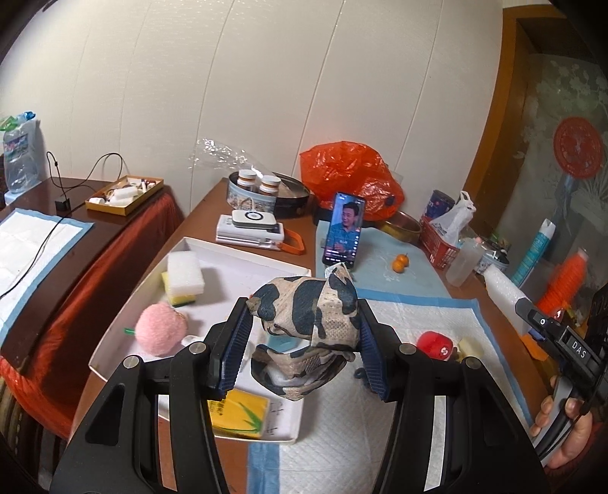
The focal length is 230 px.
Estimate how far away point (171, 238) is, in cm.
44.9
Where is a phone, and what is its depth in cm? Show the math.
Location: (344, 231)
Opposite edges: (328, 228), (360, 234)
Apparent size = √((360 - 328)² + (234 - 228)²) = 33 px
True size ≈ 7.4 cm
Distance from the camera = focal length · true size / apparent size = 230 · 7.4 / 33 = 51.6 cm
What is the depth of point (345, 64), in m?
0.63
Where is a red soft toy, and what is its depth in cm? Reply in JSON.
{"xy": [435, 344], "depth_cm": 31.4}
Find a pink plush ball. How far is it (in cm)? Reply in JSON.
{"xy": [159, 330], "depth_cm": 23.6}
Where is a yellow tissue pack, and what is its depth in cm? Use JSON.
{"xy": [243, 414], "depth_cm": 19.5}
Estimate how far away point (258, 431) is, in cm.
18.5
